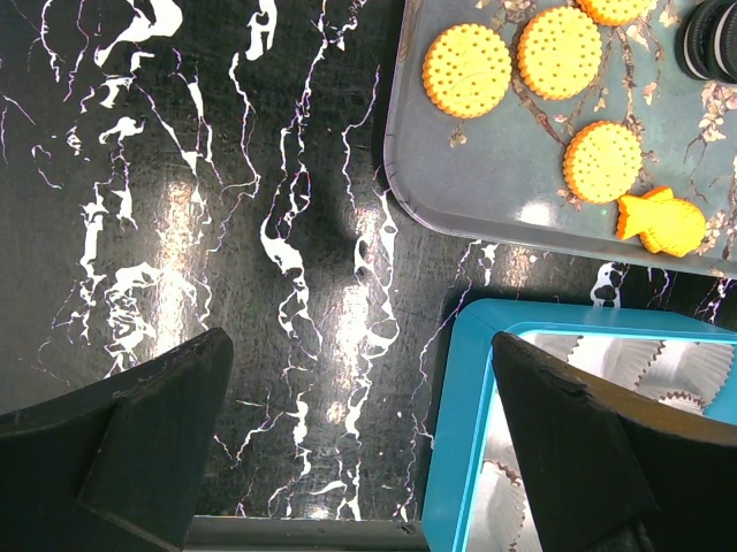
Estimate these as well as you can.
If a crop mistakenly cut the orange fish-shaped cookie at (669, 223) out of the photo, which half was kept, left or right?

left

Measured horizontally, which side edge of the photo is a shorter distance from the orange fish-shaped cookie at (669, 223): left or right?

right

